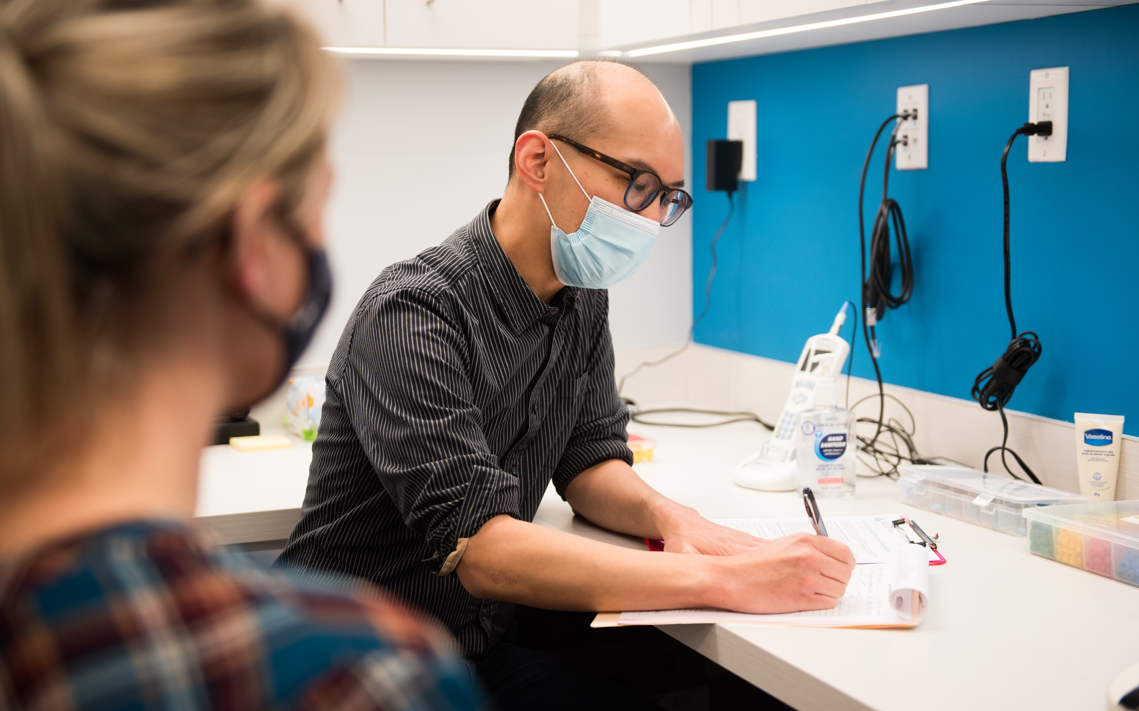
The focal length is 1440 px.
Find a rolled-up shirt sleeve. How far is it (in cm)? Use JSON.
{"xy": [423, 421], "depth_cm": 160.3}
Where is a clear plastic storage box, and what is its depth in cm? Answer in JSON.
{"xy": [977, 496], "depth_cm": 182.4}
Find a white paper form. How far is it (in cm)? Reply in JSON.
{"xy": [842, 529], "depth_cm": 177.8}
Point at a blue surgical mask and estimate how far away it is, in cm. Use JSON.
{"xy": [600, 243], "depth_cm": 181.2}
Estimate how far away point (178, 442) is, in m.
1.035
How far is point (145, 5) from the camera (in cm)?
101.2
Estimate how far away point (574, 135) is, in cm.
180.8
